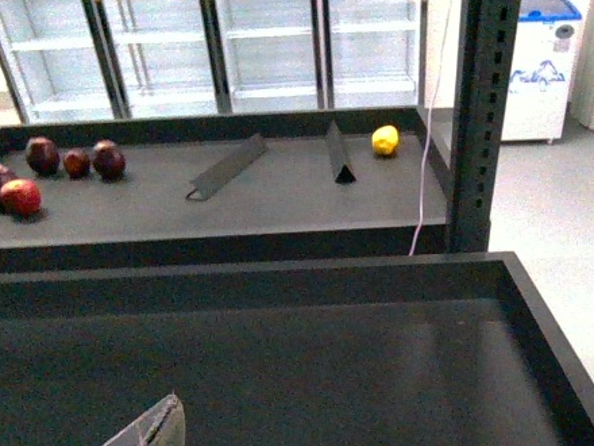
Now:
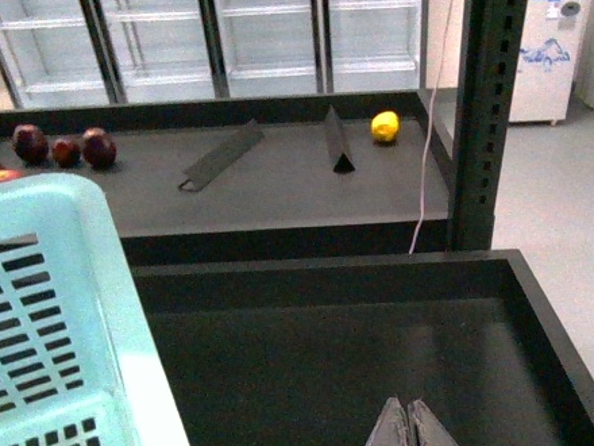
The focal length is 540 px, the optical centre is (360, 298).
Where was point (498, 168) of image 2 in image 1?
[493, 173]
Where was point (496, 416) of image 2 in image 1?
[492, 406]
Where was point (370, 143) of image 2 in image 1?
[370, 156]
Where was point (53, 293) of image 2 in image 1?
moved
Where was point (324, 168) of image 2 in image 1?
[327, 179]
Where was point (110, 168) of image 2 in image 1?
[119, 178]
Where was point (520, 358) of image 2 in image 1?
[515, 354]
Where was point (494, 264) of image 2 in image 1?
[490, 264]
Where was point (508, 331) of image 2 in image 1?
[503, 329]
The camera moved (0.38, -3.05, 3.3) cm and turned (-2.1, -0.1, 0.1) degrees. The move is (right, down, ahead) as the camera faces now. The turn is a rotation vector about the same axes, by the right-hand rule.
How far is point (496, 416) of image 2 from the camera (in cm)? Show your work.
Same point in image 1: (492, 406)
Lens distortion: small
Corrected for the turn = (492, 406) rotated by (2.1, 0.1, -0.1) degrees = (492, 385)
Shift in y = 385 - 416 = -31 px
Pixels from centre = 385 - 298 = 87 px
Depth = (focal length · move down - pixels from centre · move ahead) / shift = (540 · (-3.05) - 87 · 3.3) / (-31) = (-1647 - 287.1) / (-31) = -1934.1 / (-31) = 62.4 cm
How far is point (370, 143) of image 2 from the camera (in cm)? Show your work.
Same point in image 1: (370, 156)
Lens distortion: small
Corrected for the turn = (370, 156) rotated by (2.1, 0.1, -0.1) degrees = (371, 135)
Shift in y = 135 - 143 = -8 px, too small to triangulate
Depth ≈ 133.9 cm
